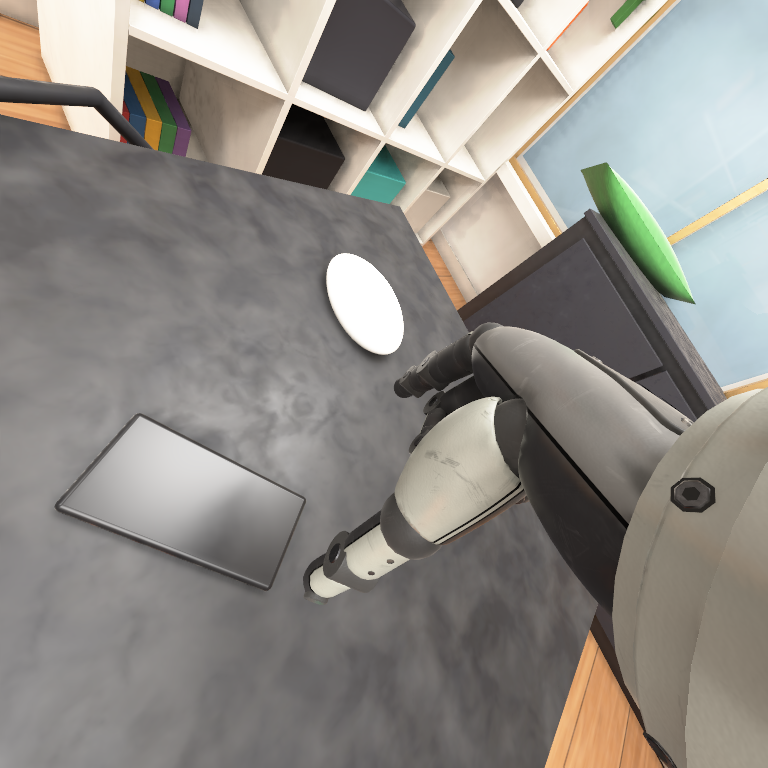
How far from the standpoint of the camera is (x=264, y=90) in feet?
3.040

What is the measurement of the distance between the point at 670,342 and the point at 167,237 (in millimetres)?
1497

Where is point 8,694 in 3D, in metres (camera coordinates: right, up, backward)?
(-0.178, -0.147, -0.162)

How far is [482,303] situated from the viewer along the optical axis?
5.382 ft

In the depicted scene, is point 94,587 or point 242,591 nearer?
point 94,587

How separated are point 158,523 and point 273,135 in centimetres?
121.5

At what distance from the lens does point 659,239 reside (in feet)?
4.368

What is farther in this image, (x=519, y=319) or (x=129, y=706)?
(x=519, y=319)

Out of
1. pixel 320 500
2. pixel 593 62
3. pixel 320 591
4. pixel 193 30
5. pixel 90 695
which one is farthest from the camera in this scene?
pixel 593 62

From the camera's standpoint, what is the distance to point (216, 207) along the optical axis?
1.173 feet

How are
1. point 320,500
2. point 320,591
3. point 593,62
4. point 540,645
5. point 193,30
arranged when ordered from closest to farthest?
point 320,591, point 320,500, point 540,645, point 193,30, point 593,62

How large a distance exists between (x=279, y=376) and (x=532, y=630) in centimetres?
39.5

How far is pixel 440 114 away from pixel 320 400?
1.712 metres

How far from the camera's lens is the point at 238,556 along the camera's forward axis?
235mm

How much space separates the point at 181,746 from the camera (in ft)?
0.618

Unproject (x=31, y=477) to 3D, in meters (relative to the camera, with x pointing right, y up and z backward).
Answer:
(-0.202, -0.053, -0.195)

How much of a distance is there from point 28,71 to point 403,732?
1872 millimetres

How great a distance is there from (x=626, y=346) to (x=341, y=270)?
1.298 metres

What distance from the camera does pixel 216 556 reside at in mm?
227

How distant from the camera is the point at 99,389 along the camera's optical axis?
0.761 feet

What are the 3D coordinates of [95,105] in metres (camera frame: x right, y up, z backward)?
(-0.271, 0.261, -0.321)

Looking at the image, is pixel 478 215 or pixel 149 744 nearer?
pixel 149 744

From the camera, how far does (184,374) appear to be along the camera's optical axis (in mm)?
270
